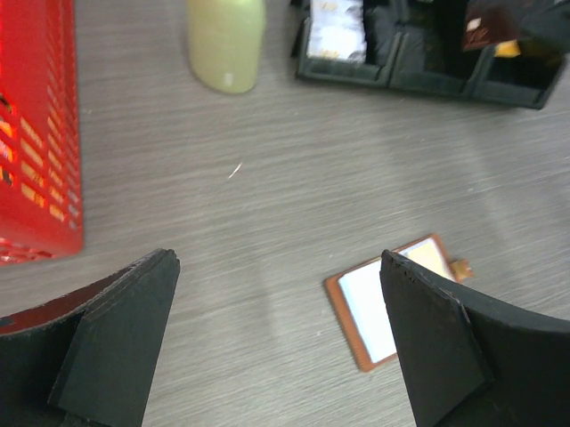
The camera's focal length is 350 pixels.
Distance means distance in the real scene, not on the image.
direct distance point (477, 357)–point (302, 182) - 34.8 cm.
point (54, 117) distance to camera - 29.2 cm.
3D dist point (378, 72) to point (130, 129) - 30.5 cm.
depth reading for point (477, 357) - 7.5 cm.
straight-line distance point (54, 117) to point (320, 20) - 34.6 cm.
